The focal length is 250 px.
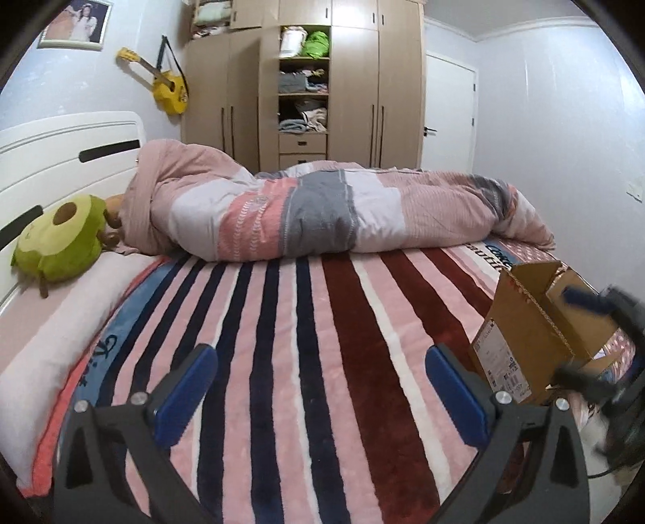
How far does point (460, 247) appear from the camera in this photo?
698mm

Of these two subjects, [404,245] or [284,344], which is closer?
[284,344]

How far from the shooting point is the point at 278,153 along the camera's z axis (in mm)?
1914

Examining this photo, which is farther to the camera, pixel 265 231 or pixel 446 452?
pixel 265 231

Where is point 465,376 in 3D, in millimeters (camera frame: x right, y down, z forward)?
(56, 40, 78)

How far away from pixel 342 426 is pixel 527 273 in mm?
328

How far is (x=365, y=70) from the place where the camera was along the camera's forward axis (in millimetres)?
1527

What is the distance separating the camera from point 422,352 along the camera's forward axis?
359 millimetres

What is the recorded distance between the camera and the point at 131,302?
0.446 metres

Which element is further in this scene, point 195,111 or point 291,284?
point 195,111

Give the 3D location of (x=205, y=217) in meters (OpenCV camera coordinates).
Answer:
(-0.284, -0.137, 0.546)

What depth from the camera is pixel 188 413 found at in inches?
2.88

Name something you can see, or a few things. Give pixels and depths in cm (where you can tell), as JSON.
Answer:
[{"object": "open cardboard box", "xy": [536, 335]}, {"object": "wardrobe", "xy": [322, 80], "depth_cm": 164.2}, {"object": "white headboard", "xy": [61, 153]}, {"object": "striped blanket", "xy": [306, 342], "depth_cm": 38.6}, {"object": "yellow ukulele", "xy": [165, 85]}, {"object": "green avocado plush", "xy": [61, 237]}]

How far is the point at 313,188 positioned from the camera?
2.251 feet

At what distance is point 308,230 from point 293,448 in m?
0.466

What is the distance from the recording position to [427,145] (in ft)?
7.856

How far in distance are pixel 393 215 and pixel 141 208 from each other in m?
0.694

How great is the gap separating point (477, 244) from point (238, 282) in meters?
0.757
